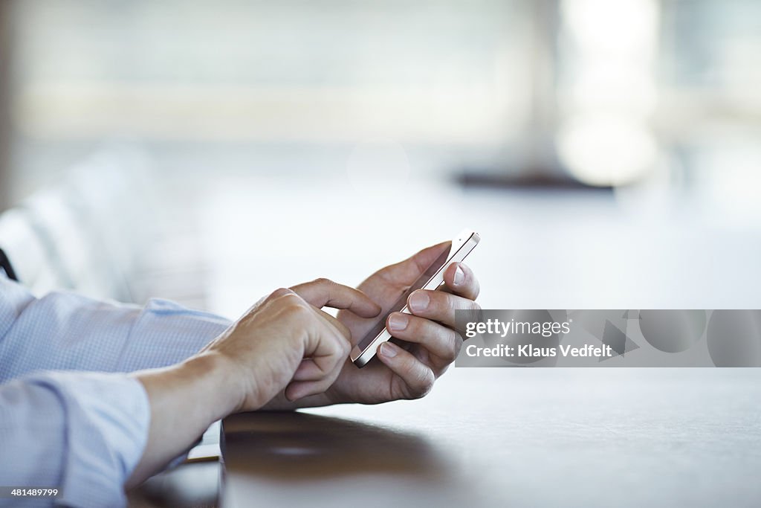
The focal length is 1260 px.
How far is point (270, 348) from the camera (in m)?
0.70
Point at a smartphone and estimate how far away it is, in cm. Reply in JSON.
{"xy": [421, 283], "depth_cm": 82.4}
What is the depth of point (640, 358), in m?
0.93
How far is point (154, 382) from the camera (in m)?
0.66
